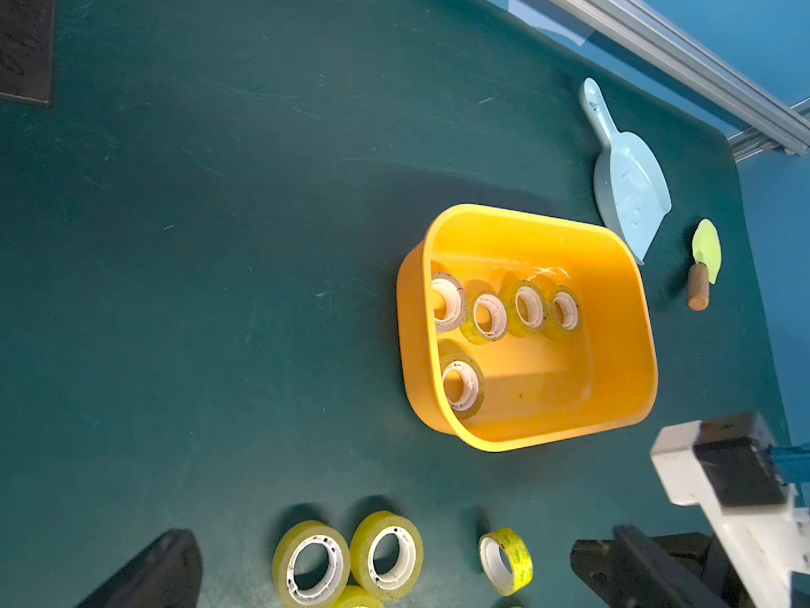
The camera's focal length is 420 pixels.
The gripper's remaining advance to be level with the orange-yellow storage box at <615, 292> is 29.3 centimeters.
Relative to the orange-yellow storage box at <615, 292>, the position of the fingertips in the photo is lower.
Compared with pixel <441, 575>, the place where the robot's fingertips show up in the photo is higher.
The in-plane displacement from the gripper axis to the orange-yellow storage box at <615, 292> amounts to 20.2 centimeters to the right and 9.7 centimeters down.
